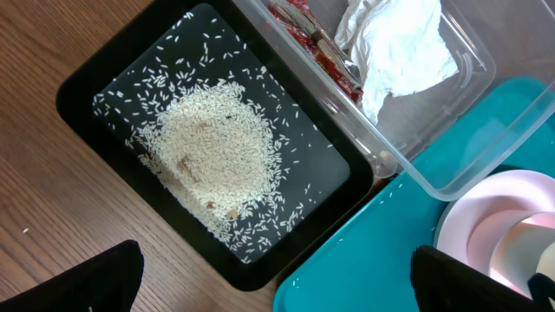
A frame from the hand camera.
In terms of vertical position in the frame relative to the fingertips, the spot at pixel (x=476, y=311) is further down.
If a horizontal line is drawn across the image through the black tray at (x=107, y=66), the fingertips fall below it.
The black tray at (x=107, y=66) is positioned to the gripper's left.
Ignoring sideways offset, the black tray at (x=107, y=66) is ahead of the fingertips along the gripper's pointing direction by 21.4 cm.
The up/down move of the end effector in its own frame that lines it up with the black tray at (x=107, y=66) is 3.2 cm up.
